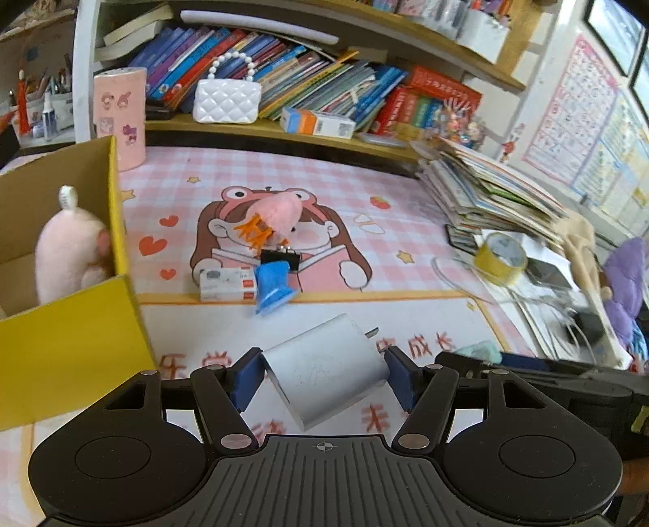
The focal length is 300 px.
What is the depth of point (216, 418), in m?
0.067
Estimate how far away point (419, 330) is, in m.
0.311
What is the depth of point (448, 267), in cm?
41.4
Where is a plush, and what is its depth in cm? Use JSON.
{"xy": [69, 256], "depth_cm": 15.2}
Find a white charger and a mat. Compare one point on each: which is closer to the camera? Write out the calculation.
White charger: at (325, 371), depth: about 12.4 cm
Mat: at (406, 264), depth: about 38.9 cm
Depths: 12.4 < 38.9
Answer: white charger
